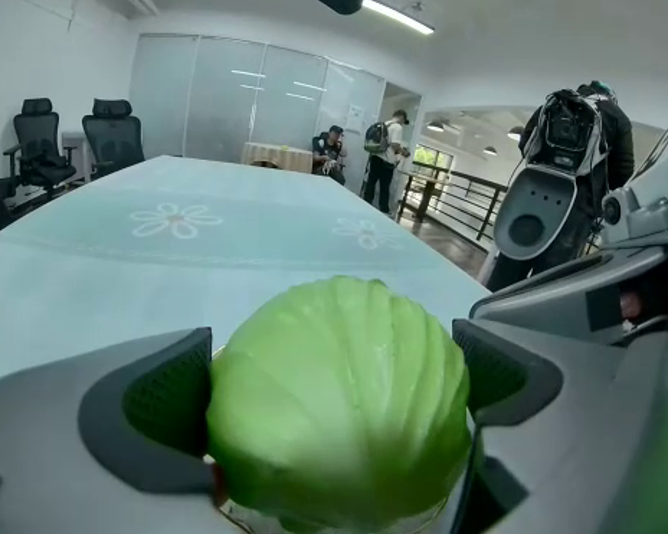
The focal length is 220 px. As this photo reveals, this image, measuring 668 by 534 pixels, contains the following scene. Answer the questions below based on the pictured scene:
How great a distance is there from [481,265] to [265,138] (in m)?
3.53

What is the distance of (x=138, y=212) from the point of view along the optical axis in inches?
11.69

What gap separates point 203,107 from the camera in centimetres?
235.2

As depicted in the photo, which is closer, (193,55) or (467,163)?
(193,55)

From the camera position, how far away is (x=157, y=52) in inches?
63.97

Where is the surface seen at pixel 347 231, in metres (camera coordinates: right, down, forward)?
(0.028, -0.072, 0.432)

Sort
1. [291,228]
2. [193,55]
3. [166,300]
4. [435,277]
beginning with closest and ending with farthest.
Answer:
[166,300] → [435,277] → [291,228] → [193,55]

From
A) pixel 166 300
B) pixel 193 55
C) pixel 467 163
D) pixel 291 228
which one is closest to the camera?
pixel 166 300

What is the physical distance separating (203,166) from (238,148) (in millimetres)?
2811

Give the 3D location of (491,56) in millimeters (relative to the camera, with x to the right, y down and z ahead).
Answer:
(2413, -2980, 1886)

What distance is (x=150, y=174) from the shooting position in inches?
18.57

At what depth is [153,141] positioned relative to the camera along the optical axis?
2.34 metres

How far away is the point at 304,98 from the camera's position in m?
2.75

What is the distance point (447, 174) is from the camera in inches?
136.85

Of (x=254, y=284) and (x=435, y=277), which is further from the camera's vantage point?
(x=435, y=277)

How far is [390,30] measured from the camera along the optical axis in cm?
233.6

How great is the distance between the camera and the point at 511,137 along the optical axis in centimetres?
257.3

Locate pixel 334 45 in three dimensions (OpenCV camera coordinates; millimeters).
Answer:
(28, -3437, 2356)

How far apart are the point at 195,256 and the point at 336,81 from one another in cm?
385.8

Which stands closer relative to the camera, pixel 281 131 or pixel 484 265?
pixel 484 265

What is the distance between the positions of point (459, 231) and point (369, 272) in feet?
11.48

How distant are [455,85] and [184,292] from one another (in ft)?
14.78

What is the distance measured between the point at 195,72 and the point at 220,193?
11.261ft
